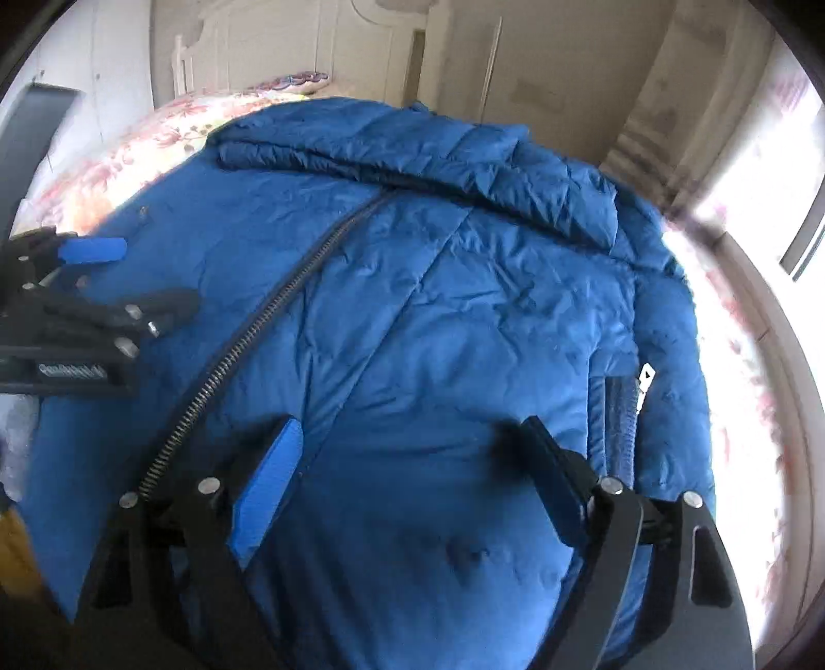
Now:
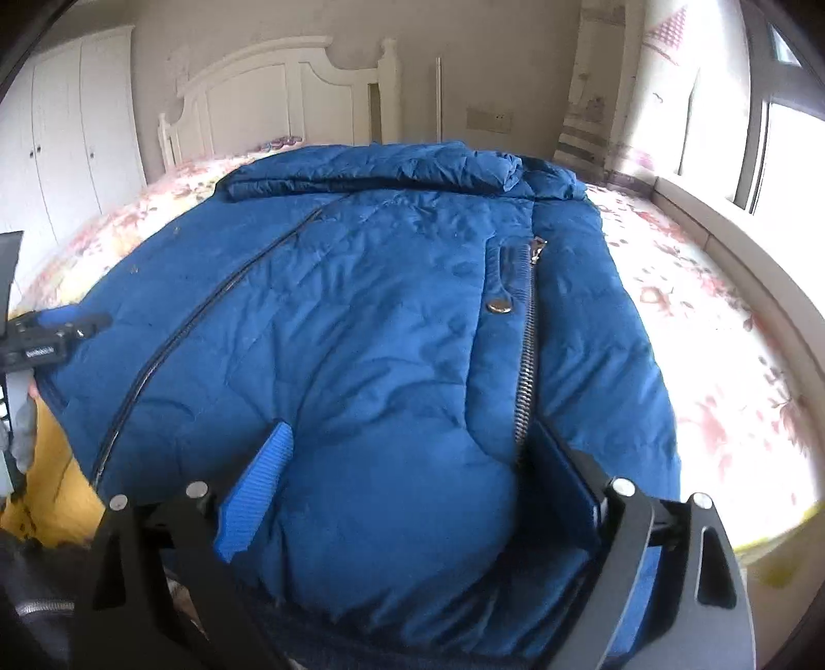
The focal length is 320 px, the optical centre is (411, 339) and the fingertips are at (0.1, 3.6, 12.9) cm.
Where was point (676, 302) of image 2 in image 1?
[736, 449]
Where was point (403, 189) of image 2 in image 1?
[469, 207]
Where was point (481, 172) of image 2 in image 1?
[586, 220]
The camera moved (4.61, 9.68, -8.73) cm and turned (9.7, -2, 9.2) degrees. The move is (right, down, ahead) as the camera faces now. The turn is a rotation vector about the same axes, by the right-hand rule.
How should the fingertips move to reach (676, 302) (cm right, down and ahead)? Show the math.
Match in image 1: (736, 449)
Lens distortion: too large to triangulate
Estimated depth ≈ 20.3 cm
Right of the camera ≈ 22.8 cm
Down from the camera ≈ -3.2 cm
Offset = (right, down, depth) − fingertips = (22.8, -3.2, 20.3) − (0.1, 3.6, 12.9) = (22.7, -6.8, 7.4) cm
Would the fingertips close on that exact spot? no
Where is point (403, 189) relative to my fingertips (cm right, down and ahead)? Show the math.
Match in image 1: (469, 207)
Lens distortion: too large to triangulate
Estimated depth ≈ 30.6 cm
Right of the camera ≈ -0.8 cm
Down from the camera ≈ -15.6 cm
Offset = (right, down, depth) − fingertips = (-0.8, -15.6, 30.6) − (0.1, 3.6, 12.9) = (-0.9, -19.2, 17.7) cm
Would the fingertips close on that exact spot? no
